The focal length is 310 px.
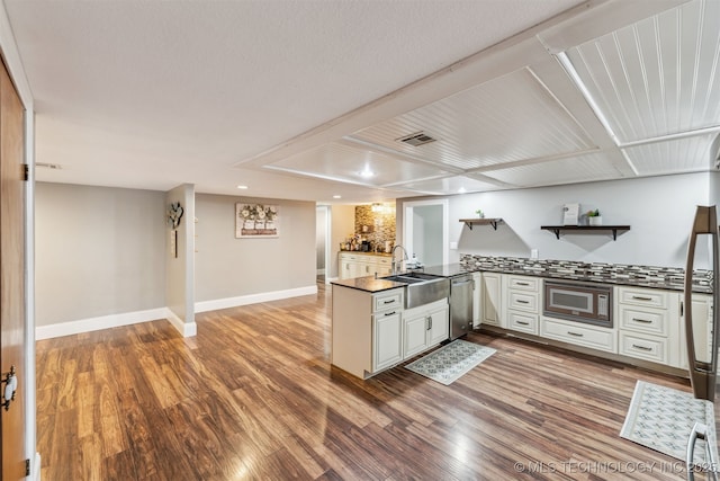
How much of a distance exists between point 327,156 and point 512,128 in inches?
60.0

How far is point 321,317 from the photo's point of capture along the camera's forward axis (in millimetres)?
5348

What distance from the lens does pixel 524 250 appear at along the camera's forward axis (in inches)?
189

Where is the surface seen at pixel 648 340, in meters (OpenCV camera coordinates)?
(3.11, 1.08, 3.35)

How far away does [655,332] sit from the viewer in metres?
3.31

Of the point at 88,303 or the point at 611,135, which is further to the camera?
the point at 88,303

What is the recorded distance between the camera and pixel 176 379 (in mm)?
3129

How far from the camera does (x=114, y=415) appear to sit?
252 centimetres

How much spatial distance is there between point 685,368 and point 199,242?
22.2ft

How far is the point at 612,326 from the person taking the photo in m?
3.56

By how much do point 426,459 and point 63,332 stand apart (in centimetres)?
532

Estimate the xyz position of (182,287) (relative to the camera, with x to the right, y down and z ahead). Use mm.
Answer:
(-2583, 689, 4531)

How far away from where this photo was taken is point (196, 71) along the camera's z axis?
1377mm

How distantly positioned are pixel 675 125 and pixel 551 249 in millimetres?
2688

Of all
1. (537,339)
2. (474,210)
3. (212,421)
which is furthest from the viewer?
(474,210)

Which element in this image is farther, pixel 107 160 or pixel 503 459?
pixel 107 160

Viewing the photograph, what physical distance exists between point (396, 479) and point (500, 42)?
2.28 metres

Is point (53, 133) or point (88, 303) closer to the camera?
point (53, 133)

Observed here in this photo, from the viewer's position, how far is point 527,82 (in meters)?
1.53

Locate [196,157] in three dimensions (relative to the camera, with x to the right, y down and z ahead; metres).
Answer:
(-1.53, -0.78, 2.90)

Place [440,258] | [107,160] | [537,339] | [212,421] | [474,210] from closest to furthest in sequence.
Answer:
[212,421] → [107,160] → [537,339] → [474,210] → [440,258]

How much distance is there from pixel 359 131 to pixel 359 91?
1.86 ft

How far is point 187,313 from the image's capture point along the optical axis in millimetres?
4402
